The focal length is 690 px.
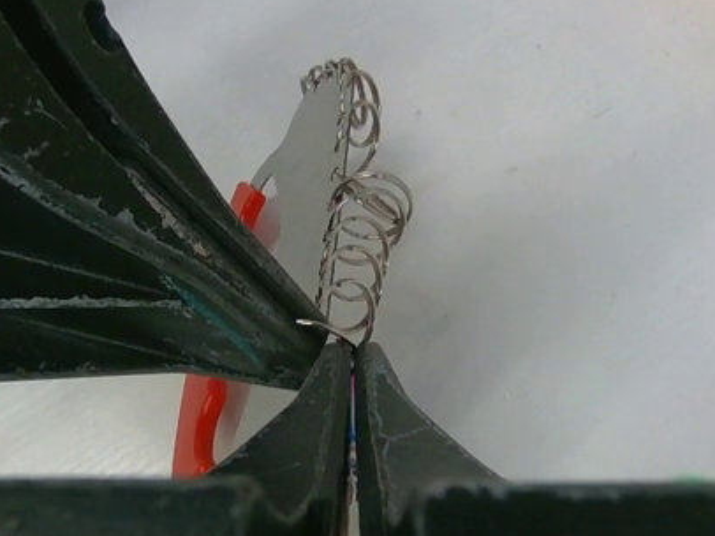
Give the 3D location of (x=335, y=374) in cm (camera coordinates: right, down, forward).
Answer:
(-0.4, 1.9, 12.0)

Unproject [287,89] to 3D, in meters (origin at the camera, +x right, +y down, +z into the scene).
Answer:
(-0.028, -0.072, 0.278)

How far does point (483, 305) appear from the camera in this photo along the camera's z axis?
23.8 centimetres

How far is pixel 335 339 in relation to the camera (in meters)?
0.154

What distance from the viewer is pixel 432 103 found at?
270 mm

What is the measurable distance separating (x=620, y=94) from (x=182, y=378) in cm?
19.6

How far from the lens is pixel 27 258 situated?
123mm

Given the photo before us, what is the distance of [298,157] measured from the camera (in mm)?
211

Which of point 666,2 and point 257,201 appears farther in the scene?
point 666,2

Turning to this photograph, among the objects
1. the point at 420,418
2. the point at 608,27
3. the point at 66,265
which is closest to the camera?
the point at 420,418

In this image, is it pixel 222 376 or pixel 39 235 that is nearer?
pixel 39 235

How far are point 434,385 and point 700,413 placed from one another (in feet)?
0.281

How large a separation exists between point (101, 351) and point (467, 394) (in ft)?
0.415

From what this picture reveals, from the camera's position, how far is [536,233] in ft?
0.809

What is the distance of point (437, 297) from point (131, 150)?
5.69 inches

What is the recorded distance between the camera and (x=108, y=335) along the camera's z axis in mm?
137

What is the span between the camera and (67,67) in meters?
0.106

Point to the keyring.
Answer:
(323,161)
